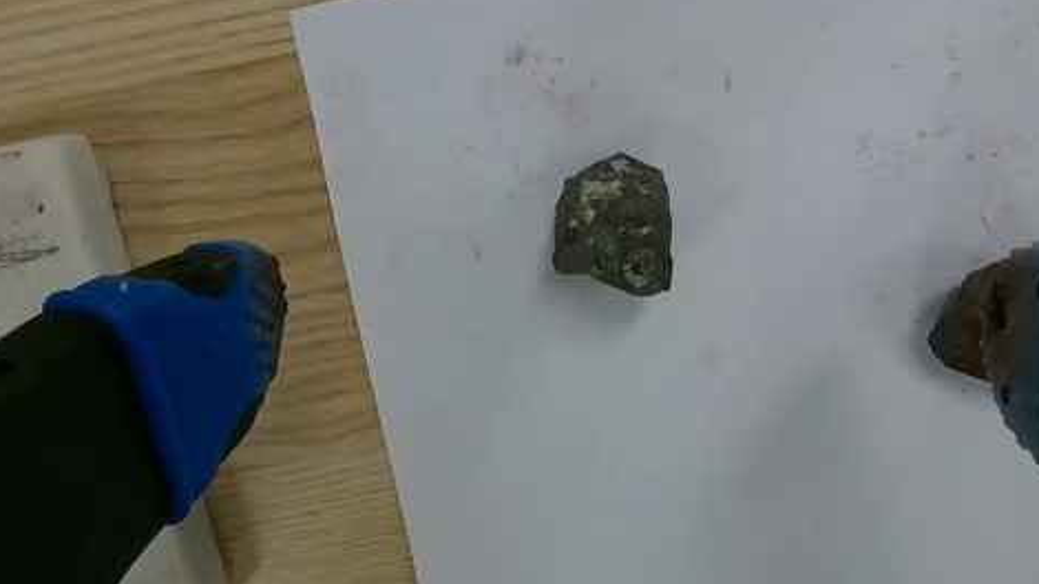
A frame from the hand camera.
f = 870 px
Which way, up or down in the image, would the dark mineral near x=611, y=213 have to slide to end up at the white paper near x=739, y=556?
Options: down | up
down
Based on the image, is the dark mineral less than 5 centimetres across?
Options: No | Yes
Yes
